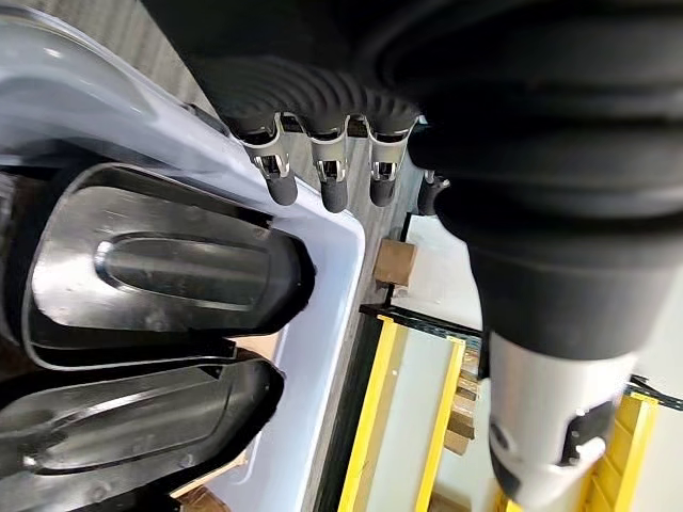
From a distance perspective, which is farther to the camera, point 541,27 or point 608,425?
point 608,425

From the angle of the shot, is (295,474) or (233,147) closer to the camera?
(233,147)

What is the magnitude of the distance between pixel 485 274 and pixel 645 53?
0.036m

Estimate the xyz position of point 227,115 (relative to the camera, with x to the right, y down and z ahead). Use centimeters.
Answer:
(-3.8, -5.1, 10.6)

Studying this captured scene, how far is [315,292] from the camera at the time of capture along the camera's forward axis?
1.512 feet

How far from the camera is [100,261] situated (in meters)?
0.228

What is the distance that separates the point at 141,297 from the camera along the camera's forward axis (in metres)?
0.258

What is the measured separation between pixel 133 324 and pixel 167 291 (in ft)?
0.114

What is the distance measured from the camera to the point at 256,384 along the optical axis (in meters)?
0.398

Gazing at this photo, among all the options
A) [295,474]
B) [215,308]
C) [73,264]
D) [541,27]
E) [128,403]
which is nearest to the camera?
[541,27]

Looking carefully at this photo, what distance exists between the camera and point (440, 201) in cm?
6.7

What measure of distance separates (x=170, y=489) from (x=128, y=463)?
4.8 centimetres

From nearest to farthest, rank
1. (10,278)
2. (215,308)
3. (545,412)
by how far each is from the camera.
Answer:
1. (545,412)
2. (10,278)
3. (215,308)

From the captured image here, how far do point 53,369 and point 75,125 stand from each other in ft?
0.445

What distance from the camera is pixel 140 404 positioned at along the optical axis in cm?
28.0

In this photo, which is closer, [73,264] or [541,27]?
[541,27]

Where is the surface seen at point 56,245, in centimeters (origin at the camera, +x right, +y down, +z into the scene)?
(-17.7, -1.8, 20.2)

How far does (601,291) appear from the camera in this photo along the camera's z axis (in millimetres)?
50

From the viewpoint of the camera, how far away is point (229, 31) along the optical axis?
2.60 inches

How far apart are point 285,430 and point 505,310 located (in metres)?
0.454

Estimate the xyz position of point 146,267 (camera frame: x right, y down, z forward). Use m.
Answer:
(-0.155, -0.006, 0.257)

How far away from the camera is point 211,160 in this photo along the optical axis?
0.680ft

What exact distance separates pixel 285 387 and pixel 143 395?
0.204 meters
